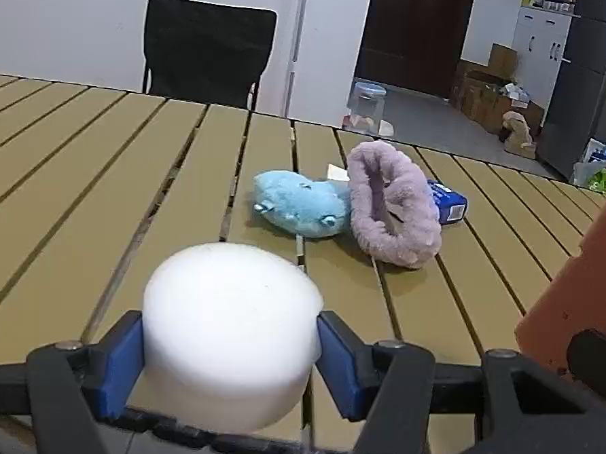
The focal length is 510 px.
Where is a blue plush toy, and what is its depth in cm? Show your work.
Location: (300, 204)
Edges: (249, 195), (350, 215)
Size in pixels = sqrt((350 - 249)**2 + (215 - 195)**2) = 103 px
True size ~ 8.2 cm
Distance = focal length * true size / size in pixels = 510 * 8.2 / 103 = 40.6 cm
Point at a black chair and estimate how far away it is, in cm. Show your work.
Location: (208, 62)
Edges: (143, 43), (268, 61)
Size in pixels = sqrt((268 - 143)**2 + (61 - 43)**2) = 126 px
True size ~ 35.3 cm
Distance = focal length * true size / size in pixels = 510 * 35.3 / 126 = 142.9 cm
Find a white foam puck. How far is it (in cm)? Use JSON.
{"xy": [232, 330], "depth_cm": 13.1}
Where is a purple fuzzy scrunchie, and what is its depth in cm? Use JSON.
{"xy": [395, 214], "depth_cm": 36.2}
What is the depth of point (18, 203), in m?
0.377
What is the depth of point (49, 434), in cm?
6.8
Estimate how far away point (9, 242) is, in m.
0.324
